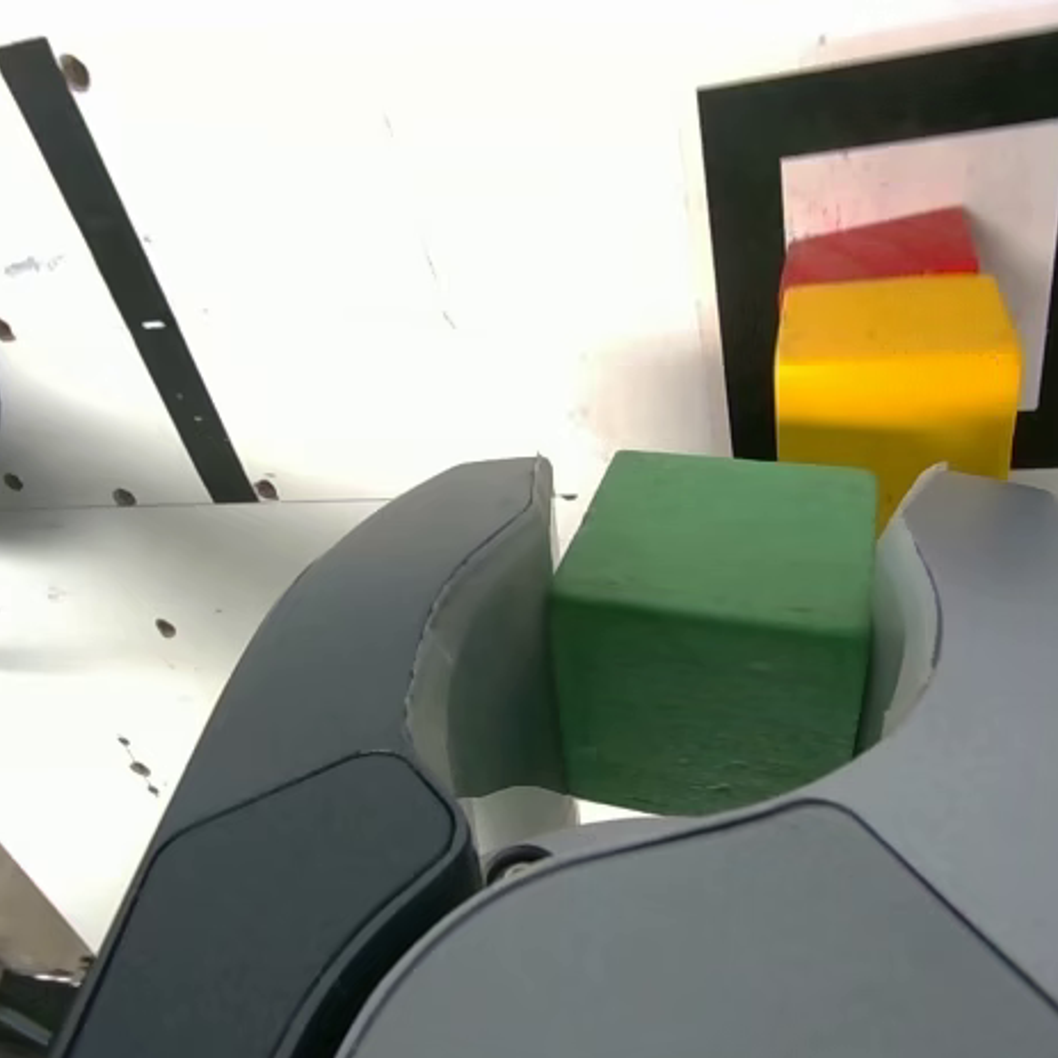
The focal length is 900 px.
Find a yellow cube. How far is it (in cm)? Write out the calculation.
Position in the image: (896, 371)
Edge pixels: (775, 407), (1017, 393)
Apparent span = √((1017 - 775)² + (407 - 393)²) = 242 px
Physical span ≈ 4.0 cm
Distance from the camera = focal length · physical span / apparent span = 900 · 4.0 / 242 = 14.9 cm
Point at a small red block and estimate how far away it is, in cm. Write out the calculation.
Position in the image: (917, 245)
Edge pixels: (788, 259), (970, 240)
Apparent span = √((970 - 788)² + (259 - 240)²) = 183 px
Physical span ≈ 3.9 cm
Distance from the camera = focal length · physical span / apparent span = 900 · 3.9 / 183 = 19.2 cm
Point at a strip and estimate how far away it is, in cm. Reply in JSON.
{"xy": [28, 67], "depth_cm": 24.5}
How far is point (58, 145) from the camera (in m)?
0.257
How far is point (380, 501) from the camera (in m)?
0.306
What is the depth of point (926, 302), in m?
0.169
